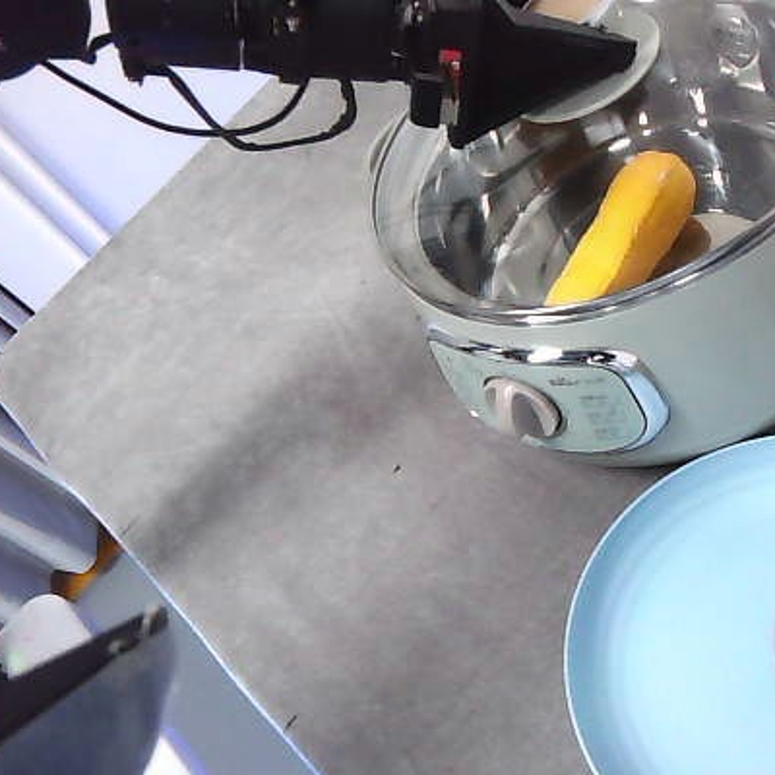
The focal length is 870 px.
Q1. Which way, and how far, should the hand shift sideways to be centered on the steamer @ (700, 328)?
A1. Close to 8.9 centimetres right.

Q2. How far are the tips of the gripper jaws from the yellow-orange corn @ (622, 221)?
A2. Something like 35.2 centimetres.

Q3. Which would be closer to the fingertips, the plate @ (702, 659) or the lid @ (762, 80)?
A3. The plate sits closer.

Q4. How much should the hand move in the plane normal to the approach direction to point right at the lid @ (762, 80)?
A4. Move 14.6 centimetres right and 9.3 centimetres up.

